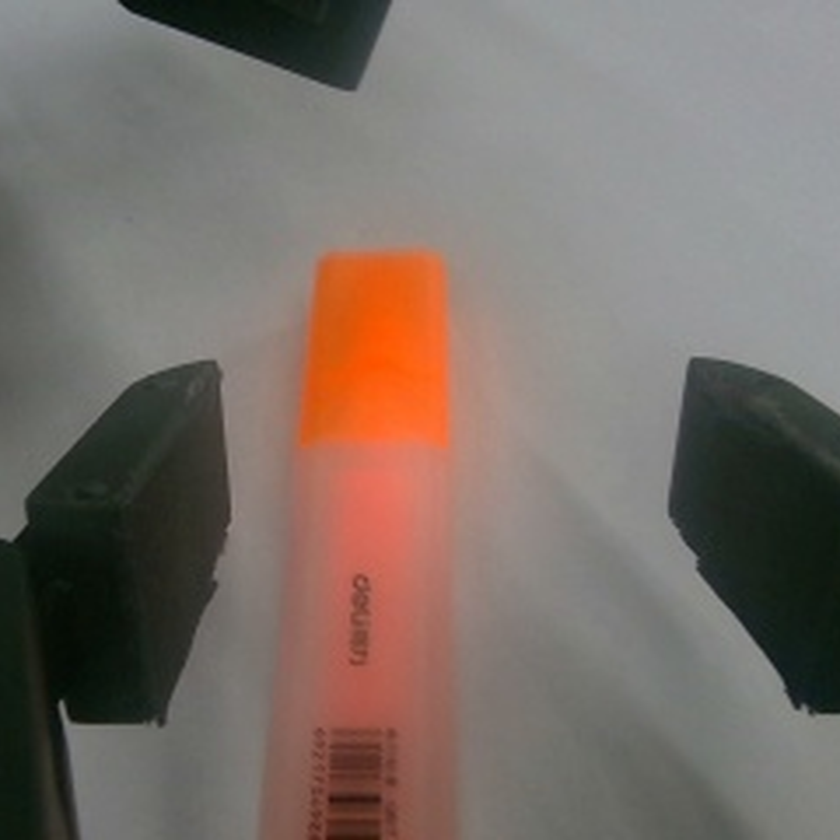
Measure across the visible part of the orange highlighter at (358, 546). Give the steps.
Real size: about 2.3 cm
Opposite edges: (295, 546), (449, 546)
Size in pixels = 449 - 295 = 154 px
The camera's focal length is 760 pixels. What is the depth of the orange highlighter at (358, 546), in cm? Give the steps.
Depth = focal length * real size / size in pixels = 760 * 2.3 / 154 = 11.4 cm
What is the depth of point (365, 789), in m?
0.091
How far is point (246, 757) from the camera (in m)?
0.108
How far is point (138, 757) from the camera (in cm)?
10.9
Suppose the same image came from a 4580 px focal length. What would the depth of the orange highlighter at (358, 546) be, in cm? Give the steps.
Depth = focal length * real size / size in pixels = 4580 * 2.3 / 154 = 68.4 cm
